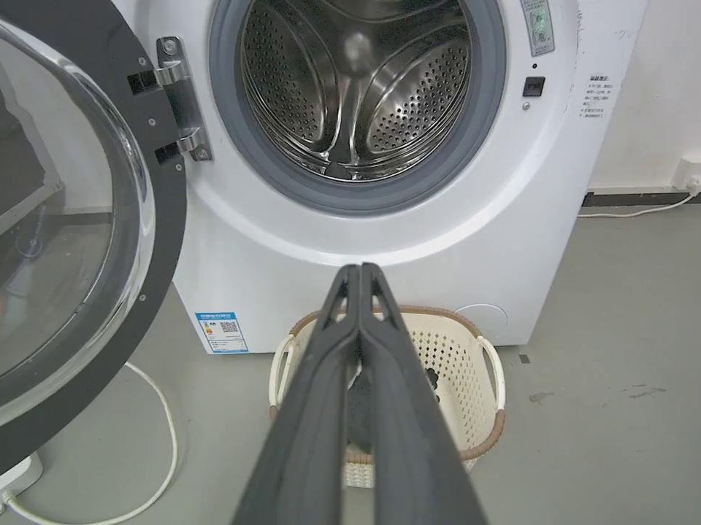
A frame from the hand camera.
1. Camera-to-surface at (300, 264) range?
544 mm
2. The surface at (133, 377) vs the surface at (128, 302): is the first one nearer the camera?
no
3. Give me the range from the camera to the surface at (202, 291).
586 mm
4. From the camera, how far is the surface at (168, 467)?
560 mm
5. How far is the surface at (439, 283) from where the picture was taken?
557 mm
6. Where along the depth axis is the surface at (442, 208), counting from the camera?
496 mm
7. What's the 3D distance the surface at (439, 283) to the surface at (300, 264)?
218 mm
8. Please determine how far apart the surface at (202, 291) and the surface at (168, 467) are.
274 mm
